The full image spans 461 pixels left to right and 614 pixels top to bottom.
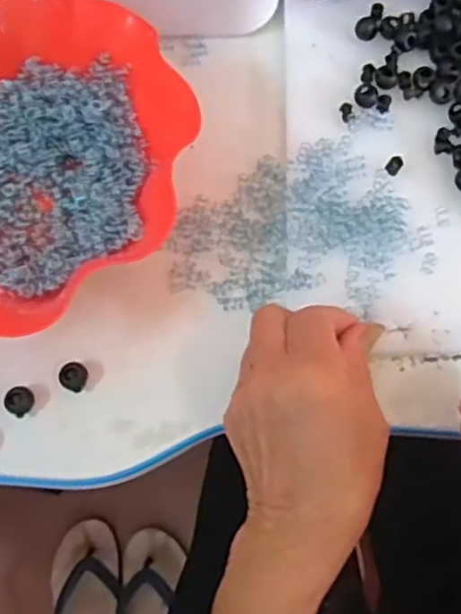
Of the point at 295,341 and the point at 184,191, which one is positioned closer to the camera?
the point at 295,341

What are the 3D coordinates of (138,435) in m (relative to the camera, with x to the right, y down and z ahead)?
(-0.051, 0.071, 0.390)

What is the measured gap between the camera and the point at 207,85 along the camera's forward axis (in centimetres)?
46.7

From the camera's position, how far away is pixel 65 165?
0.439 meters

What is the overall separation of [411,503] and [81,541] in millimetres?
624

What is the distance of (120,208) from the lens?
402 millimetres

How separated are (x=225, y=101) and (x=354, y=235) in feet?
0.452

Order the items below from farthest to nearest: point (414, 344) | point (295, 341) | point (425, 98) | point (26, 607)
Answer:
point (26, 607), point (425, 98), point (414, 344), point (295, 341)

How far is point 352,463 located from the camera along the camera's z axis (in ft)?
1.008

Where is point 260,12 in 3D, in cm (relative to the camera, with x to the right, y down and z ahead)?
(2.1, -20.8, 46.5)

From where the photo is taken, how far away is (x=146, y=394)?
398 millimetres

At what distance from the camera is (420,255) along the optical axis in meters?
0.393

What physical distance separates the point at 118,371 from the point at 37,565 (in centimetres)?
70.0

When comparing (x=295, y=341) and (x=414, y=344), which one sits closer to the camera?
(x=295, y=341)

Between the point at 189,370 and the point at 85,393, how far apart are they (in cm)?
6.1

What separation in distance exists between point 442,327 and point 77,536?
76.4 centimetres

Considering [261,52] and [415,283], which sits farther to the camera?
[261,52]

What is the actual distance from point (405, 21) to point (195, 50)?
150 millimetres

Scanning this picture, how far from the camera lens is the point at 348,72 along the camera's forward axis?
0.443m

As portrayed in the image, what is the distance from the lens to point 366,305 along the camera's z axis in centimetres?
39.1

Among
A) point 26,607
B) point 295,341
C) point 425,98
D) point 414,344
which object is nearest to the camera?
point 295,341

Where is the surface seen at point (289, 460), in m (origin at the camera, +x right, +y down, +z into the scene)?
(0.027, 0.069, 0.307)

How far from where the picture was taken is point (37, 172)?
0.441 m
